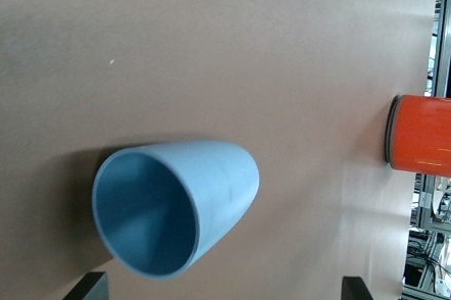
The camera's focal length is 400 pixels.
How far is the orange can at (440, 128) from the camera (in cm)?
85.1
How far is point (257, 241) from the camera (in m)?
0.430
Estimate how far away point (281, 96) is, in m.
0.433
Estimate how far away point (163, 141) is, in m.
0.287
